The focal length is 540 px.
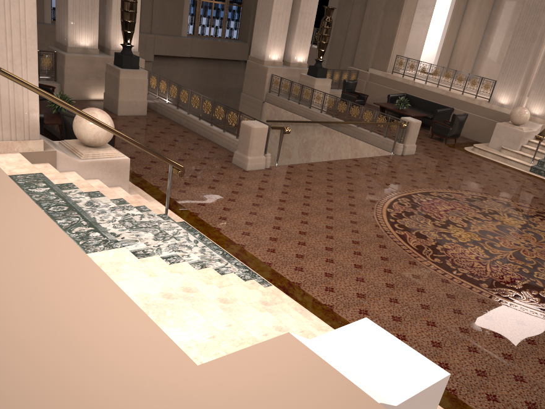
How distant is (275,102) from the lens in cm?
1616

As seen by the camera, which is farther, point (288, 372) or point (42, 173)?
point (42, 173)

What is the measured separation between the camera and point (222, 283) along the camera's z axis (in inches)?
195

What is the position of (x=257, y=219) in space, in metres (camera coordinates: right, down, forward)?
(-0.22, 0.23, 8.03)

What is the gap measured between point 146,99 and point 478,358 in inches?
368

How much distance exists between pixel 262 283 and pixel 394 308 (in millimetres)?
1605

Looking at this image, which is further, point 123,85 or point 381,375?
point 123,85

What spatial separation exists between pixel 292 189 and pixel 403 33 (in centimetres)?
1149

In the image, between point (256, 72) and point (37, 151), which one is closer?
point (37, 151)

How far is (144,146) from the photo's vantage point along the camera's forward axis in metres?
6.40

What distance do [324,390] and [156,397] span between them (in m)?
1.01

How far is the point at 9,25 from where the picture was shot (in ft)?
18.6

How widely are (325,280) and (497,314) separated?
2.14m

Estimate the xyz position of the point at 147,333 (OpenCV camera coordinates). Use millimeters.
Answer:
(-803, 829, 3428)

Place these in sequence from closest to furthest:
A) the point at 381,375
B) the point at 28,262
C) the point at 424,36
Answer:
the point at 381,375 → the point at 28,262 → the point at 424,36

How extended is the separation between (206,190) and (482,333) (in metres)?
4.71

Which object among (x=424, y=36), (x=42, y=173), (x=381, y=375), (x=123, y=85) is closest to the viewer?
(x=381, y=375)

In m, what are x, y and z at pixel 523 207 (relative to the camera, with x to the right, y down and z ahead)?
(5.02, 0.07, 10.96)

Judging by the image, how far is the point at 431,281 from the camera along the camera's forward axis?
7.09 m

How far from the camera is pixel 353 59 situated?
20.0m

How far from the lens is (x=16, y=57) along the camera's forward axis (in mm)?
5797

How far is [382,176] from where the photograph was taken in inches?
444

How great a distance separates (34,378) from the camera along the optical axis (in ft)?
9.47
